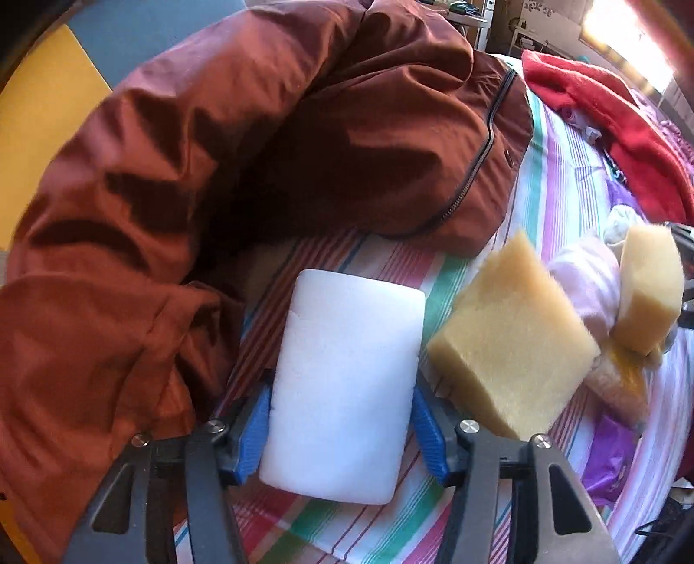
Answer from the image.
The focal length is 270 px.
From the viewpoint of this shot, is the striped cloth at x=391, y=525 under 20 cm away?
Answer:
Yep
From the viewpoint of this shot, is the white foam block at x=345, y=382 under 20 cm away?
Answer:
Yep
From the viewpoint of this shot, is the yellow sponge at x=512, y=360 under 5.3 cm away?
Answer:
Nope
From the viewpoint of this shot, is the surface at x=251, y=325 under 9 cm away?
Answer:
Nope
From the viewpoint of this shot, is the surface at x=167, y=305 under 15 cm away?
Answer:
Yep
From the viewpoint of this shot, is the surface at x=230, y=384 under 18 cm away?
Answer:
Yep
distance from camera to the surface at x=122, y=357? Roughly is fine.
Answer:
6 cm
